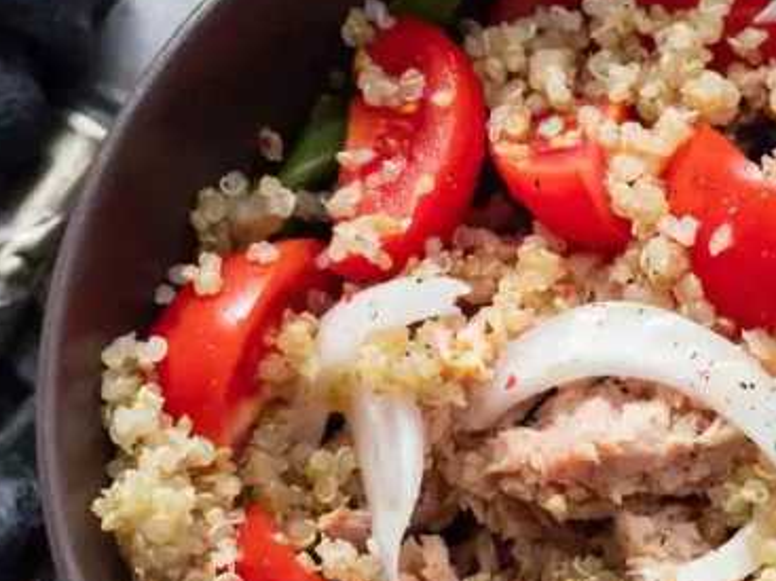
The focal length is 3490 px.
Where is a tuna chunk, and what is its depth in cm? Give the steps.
Location: (603, 453)
Opposite edges: (464, 465), (743, 438)
Size in pixels = √((743 − 464)² + (465 − 438)²) = 280 px
True size ≈ 3.6 cm
Depth = focal length × true size ÷ size in pixels = 3490 × 3.6 ÷ 280 = 44.9 cm
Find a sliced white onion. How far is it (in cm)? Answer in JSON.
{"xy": [664, 366], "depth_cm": 45.1}
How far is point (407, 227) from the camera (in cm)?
46.3
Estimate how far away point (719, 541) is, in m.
0.456
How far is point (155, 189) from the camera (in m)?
0.462
